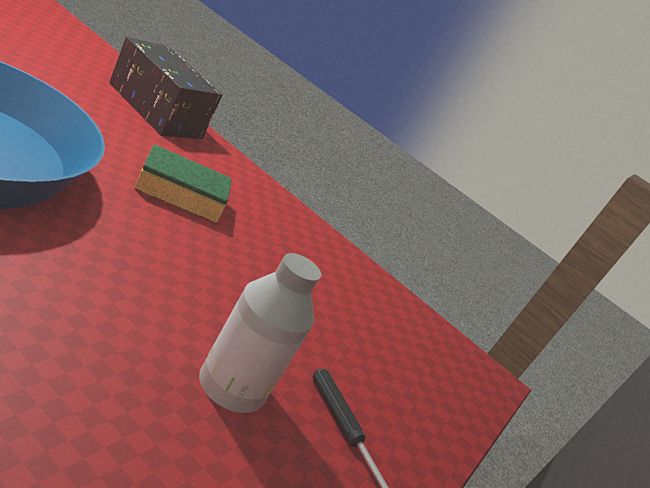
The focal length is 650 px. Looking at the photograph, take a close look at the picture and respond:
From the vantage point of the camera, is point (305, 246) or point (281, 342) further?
point (305, 246)

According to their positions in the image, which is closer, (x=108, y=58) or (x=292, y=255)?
(x=292, y=255)

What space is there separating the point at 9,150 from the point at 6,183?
12.7cm

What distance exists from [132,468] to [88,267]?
0.651ft

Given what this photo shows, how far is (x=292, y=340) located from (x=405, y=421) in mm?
179

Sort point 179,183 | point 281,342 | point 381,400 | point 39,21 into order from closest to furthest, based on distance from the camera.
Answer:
point 281,342
point 381,400
point 179,183
point 39,21

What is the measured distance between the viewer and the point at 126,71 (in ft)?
2.823

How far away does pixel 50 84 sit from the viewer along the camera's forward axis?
2.607ft

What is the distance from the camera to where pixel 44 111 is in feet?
2.224

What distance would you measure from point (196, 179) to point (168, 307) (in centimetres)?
19.4

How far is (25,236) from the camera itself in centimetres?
53.7

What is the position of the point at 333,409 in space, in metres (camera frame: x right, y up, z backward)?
(0.007, -0.136, -0.534)

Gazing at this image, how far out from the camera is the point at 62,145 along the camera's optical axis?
0.662 metres

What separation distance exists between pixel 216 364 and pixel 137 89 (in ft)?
1.628

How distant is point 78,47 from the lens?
0.937 meters

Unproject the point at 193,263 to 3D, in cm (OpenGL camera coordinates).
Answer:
(-12.6, -1.8, -62.6)

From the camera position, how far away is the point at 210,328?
21.86 inches

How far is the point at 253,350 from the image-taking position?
46.2cm

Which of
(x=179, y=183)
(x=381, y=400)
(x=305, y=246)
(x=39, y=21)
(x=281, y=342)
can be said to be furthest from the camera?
(x=39, y=21)

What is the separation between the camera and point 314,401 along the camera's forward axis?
0.544 metres

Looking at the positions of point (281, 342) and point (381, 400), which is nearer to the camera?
point (281, 342)

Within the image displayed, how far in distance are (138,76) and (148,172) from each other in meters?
0.229

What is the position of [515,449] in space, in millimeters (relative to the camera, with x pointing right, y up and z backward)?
(715, -770, -2440)
